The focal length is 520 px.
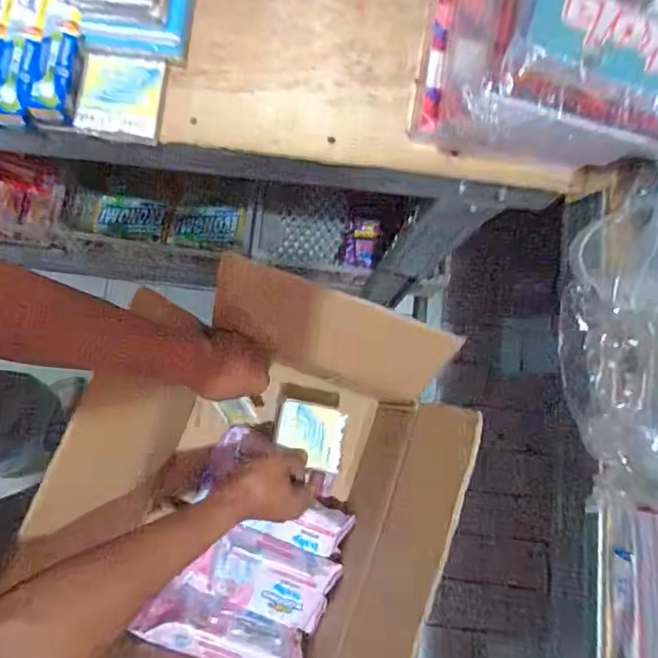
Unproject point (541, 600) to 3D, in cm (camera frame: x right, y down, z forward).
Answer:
(43.8, 57.1, 119.0)

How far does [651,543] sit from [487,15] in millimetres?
454

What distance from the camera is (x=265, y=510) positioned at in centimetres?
53.8

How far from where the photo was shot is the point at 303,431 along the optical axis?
2.078 feet

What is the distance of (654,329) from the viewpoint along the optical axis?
457 mm

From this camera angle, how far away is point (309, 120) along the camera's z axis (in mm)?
501

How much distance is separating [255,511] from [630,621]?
12.78 inches

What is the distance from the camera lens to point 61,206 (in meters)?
1.046

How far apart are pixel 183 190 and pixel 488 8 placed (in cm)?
79.4

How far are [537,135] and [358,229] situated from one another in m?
0.705

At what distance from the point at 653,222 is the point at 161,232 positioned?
91.0 centimetres

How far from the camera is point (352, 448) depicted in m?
0.787

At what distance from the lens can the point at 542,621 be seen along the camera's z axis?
3.911ft

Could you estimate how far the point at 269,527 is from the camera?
68.2cm

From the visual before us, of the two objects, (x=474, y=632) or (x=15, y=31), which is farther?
(x=474, y=632)

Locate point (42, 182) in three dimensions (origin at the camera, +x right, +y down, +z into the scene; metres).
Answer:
(-0.615, -0.315, 1.030)

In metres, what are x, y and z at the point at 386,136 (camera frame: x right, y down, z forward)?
(0.052, -0.191, 0.508)

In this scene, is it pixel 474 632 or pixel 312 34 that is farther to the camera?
pixel 474 632

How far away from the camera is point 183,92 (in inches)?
18.95

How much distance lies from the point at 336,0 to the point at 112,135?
26.9 cm
